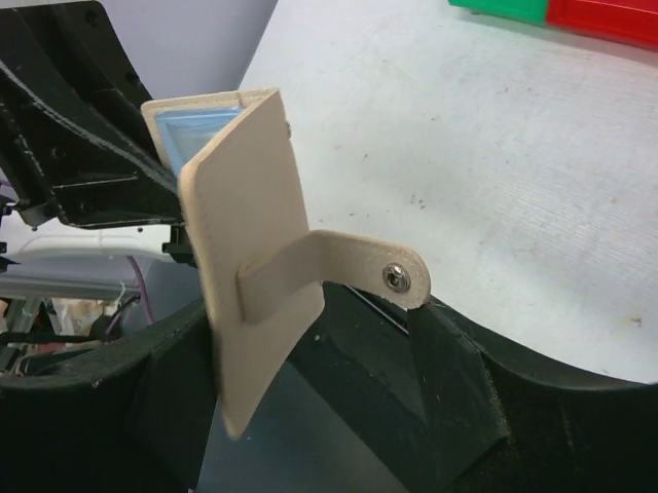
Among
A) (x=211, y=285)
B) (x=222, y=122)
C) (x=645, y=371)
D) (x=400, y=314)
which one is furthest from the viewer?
(x=400, y=314)

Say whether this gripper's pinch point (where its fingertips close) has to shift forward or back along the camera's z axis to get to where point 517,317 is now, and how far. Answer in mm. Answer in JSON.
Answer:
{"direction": "forward", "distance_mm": 243}

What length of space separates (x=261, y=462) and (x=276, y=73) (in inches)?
23.85

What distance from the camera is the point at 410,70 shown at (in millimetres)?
515

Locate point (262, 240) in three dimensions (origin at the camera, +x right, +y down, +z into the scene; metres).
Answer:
(-0.022, -0.001, 0.138)

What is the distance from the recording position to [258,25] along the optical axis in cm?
77.2

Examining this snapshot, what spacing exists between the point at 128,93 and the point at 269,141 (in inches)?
4.09

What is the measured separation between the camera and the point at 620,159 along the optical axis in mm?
361

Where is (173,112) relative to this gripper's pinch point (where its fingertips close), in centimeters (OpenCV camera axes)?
(-6.1, -7.4, 1.9)

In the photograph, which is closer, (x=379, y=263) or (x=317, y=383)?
(x=379, y=263)

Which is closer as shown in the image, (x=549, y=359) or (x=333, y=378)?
(x=549, y=359)

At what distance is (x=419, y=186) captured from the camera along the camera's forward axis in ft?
1.579

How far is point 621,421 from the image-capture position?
0.048m

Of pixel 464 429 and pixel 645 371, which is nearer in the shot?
pixel 464 429

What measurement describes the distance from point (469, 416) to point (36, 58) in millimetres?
215

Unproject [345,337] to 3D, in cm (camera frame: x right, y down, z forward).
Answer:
(2.4, 11.6, 51.0)

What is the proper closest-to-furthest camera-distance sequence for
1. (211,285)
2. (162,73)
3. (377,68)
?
(211,285) < (377,68) < (162,73)

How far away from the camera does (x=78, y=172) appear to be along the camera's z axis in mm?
203

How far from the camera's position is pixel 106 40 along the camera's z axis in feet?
0.651

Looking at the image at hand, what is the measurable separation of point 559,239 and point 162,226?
1.473ft

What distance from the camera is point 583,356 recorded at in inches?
13.97

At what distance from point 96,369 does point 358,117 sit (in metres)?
0.529

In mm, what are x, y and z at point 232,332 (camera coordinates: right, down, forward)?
(-29, 27, 126)

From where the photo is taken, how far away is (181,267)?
0.757 meters

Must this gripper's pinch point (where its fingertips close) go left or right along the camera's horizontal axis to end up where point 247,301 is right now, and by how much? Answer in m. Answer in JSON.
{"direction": "left", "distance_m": 0.022}

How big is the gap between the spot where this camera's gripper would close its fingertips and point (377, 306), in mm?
352

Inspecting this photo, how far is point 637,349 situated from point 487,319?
0.403ft
